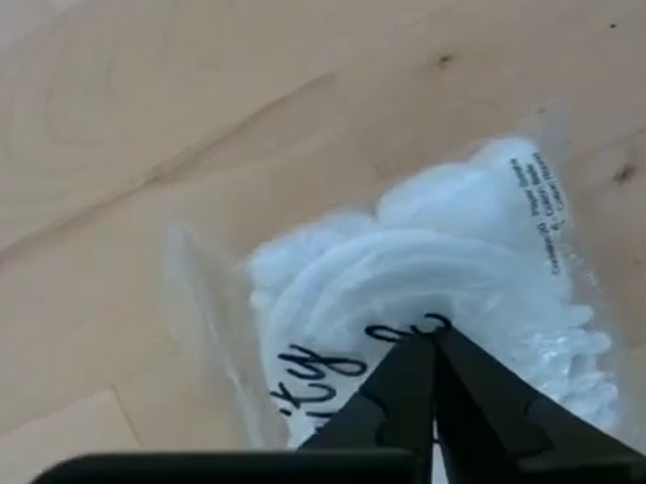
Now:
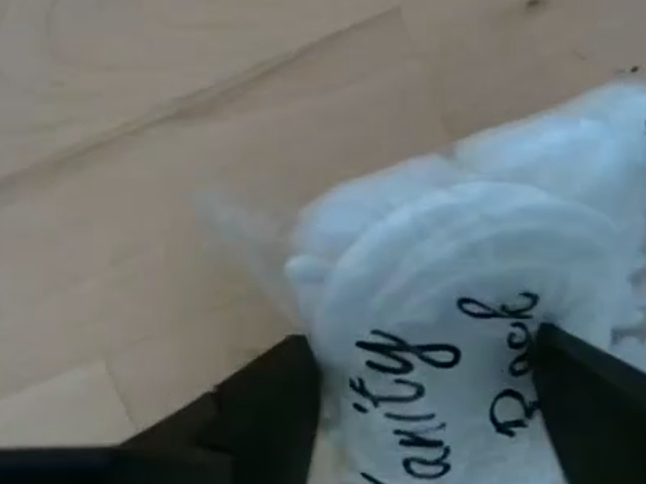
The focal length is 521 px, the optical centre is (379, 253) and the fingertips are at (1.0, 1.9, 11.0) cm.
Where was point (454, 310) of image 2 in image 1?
[365, 335]
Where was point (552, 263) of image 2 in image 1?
[454, 287]
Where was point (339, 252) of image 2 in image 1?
[282, 288]
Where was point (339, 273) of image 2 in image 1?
[279, 305]
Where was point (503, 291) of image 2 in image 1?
[412, 315]
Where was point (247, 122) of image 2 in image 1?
[212, 182]
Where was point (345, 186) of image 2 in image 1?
[284, 236]
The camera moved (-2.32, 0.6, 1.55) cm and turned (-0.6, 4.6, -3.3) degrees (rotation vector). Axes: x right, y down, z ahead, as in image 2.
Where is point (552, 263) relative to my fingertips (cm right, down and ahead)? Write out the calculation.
In image 1: (454, 287)
Lens distortion: small
With the camera's turn undone = (454, 287) rotated by (0.6, -4.6, 3.3) degrees = (410, 284)
Disparity in x = 410 - 552 = -142 px
Pixels from centre = 410 - 379 = 31 px
Depth = (focal length * move right - pixels from centre * move ahead) / disparity = (521 * (-2.32) - 31 * 1.55) / (-142) = (-1208.72 - 48.05) / (-142) = -1256.77 / (-142) = 8.9 cm
Right of the camera = (x - centre x) * depth / focal length = (552 - 379) * 8.9 / 521 = 3.0 cm
Down from the camera = (y - centre y) * depth / focal length = (263 - 253) * 8.9 / 521 = 0.2 cm
From the fingertips = (right, down, depth) - fingertips = (3.0, 0.2, 8.9) - (1.0, 1.9, 11.0) = (2.0, -1.7, -2.1) cm
Would the fingertips close on that exact spot? no
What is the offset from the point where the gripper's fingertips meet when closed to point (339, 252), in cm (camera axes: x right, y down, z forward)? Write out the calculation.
In image 1: (282, 288)
Lens distortion: small
With the camera's turn undone = (282, 288) rotated by (0.6, -4.6, 3.3) degrees = (236, 276)
Disparity in x = 236 - 339 = -103 px
Pixels from centre = 236 - 379 = -143 px
Depth = (focal length * move right - pixels from centre * move ahead) / disparity = (521 * (-2.32) - (-143) * 1.55) / (-103) = (-1208.72 - (-221.65)) / (-103) = -987.07 / (-103) = 9.6 cm
Right of the camera = (x - centre x) * depth / focal length = (339 - 379) * 9.6 / 521 = -0.7 cm
Down from the camera = (y - centre y) * depth / focal length = (252 - 253) * 9.6 / 521 = 0.0 cm
From the fingertips = (right, down, depth) - fingertips = (-0.7, 0.0, 9.6) - (1.0, 1.9, 11.0) = (-1.7, -1.9, -1.4) cm
Would the fingertips close on that exact spot? no
